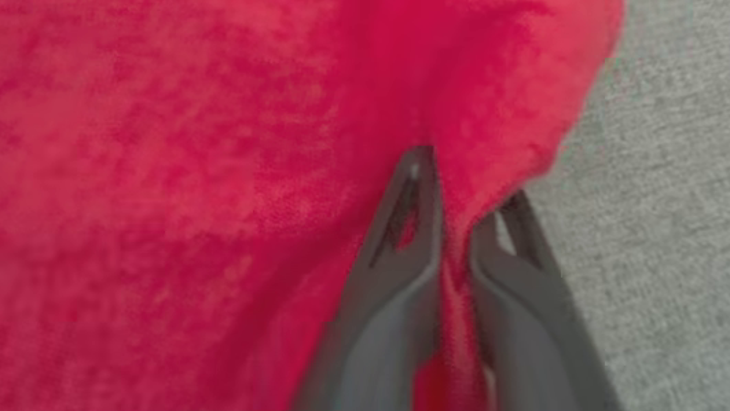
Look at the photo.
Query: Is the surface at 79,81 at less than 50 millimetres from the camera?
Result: No
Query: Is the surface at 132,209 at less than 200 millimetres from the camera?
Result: Yes
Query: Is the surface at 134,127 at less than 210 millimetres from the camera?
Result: Yes
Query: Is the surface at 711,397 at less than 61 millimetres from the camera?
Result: No
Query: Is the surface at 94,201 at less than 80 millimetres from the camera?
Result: No
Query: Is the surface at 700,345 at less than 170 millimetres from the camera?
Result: Yes
